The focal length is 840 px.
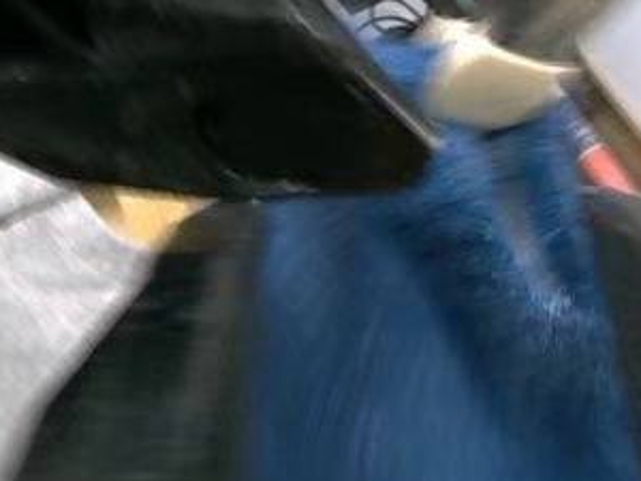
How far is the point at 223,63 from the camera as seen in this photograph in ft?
0.220

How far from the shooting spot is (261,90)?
0.070 m

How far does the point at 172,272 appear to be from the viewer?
7.5 centimetres

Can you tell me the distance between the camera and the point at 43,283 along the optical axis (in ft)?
0.902

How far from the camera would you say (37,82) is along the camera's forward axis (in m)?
0.068

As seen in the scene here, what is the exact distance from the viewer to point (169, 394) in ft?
0.220

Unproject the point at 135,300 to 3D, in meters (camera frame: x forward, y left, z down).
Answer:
(0.074, 0.016, 0.005)

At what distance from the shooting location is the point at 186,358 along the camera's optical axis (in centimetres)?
6.9

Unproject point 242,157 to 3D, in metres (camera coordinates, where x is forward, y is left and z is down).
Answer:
(0.076, 0.007, -0.008)

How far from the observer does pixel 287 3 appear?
6.4 centimetres

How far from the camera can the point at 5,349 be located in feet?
0.860
